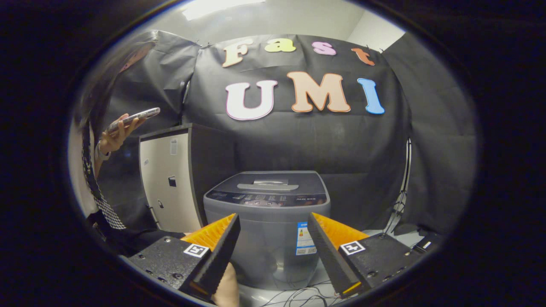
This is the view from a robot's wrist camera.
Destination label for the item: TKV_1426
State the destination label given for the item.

The destination label is TKV_1426.

Between the surface at (167, 224) and the surface at (351, 73), what's the distance? [mm]

1406 millimetres

Please report the distance between the lens and the spot near (170, 183). [mm]

393 millimetres

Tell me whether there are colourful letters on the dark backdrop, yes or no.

Yes, there are.

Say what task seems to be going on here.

A gripper seems to be approaching a grey top-loading washing machine, perhaps to operate it.

How much distance separates the camera from the surface at (314, 166)? [mm]

693 millimetres

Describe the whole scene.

A fisheye view shows two dark gripper jaws with orange-yellow inner parts in front of a grey top-loading washing machine. Behind it is a black fabric backdrop with colourful letters on it, and a pale panel-like object stands to the left. A hand holding a phone-like object shows at the left, and cables lie on the floor.

Taking depth into account, what's the distance between the surface at (314, 166) and the spot near (170, 183)? [mm]

651 millimetres

